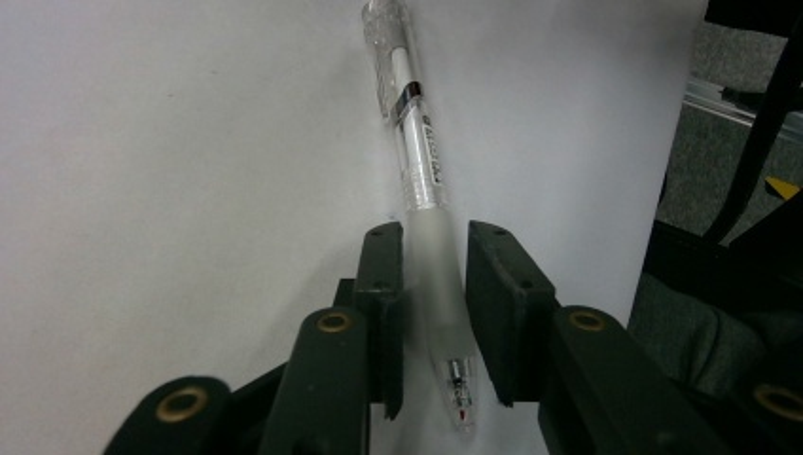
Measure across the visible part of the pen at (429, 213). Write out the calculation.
True size ~ 1.1 cm
Edge pixels: (408, 218), (447, 210)
Size in the image = sqrt((447 - 408)**2 + (218 - 210)**2) = 40 px
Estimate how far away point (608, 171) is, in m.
0.131
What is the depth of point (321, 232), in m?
0.117
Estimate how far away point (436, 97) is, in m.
0.139
